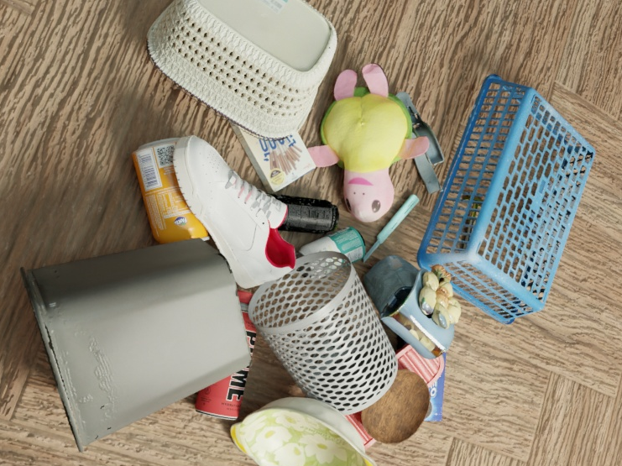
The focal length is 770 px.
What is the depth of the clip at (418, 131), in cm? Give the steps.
Opposite edges: (404, 92), (438, 192)
Real size parallel to the image plane ~ 16.4 cm
Apparent size = sqrt((438 - 404)**2 + (192 - 92)**2) = 106 px
Depth = focal length * real size / apparent size = 770 * 16.4 / 106 = 119.1 cm
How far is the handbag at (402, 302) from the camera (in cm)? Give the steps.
Opposite edges: (384, 257), (435, 356)
Real size parallel to the image plane ~ 16.5 cm
Apparent size = sqrt((435 - 384)**2 + (356 - 257)**2) = 111 px
Depth = focal length * real size / apparent size = 770 * 16.5 / 111 = 114.5 cm
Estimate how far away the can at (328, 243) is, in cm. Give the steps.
Opposite edges: (299, 248), (364, 255)
Real size parallel to the image plane ~ 9.8 cm
Apparent size = sqrt((364 - 299)**2 + (255 - 248)**2) = 65 px
Depth = focal length * real size / apparent size = 770 * 9.8 / 65 = 116.1 cm
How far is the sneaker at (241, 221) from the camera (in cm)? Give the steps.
Opposite edges: (189, 136), (278, 279)
Real size parallel to the image plane ~ 22.6 cm
Apparent size = sqrt((278 - 189)**2 + (279 - 136)**2) = 168 px
Depth = focal length * real size / apparent size = 770 * 22.6 / 168 = 103.6 cm
